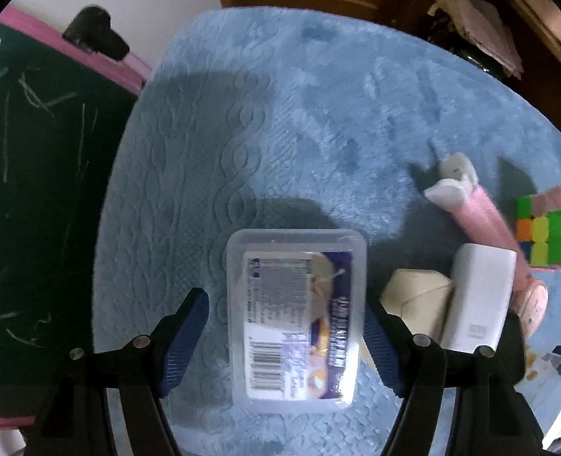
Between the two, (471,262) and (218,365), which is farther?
(218,365)

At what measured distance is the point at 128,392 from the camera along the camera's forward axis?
0.048 meters

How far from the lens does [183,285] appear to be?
126mm

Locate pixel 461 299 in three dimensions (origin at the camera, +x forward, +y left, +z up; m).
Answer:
(0.083, -0.080, -0.032)

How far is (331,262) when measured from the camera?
94mm

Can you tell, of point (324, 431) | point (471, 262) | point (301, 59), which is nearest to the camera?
point (471, 262)

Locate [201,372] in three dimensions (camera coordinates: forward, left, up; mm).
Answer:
(121, 47, -85)

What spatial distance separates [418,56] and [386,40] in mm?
29

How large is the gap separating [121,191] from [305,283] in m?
0.126

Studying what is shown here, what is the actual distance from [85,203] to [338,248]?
0.286 m

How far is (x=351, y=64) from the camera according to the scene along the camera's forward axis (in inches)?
5.34

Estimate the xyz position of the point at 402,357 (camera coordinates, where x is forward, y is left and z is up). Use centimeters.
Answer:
(6.5, -4.0, -4.2)

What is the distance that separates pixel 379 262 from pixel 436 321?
0.148ft

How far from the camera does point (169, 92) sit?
13.8cm

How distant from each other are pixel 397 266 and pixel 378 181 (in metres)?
0.048

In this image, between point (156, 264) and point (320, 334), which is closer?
point (320, 334)

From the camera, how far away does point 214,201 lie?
129 mm

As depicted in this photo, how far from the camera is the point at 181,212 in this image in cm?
12.9

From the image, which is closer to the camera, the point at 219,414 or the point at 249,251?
the point at 249,251

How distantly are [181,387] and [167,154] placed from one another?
0.145 m

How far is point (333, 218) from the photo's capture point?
127mm

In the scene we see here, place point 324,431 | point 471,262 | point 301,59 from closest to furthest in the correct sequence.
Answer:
point 471,262, point 324,431, point 301,59

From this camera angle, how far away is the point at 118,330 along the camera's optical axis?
0.125 metres
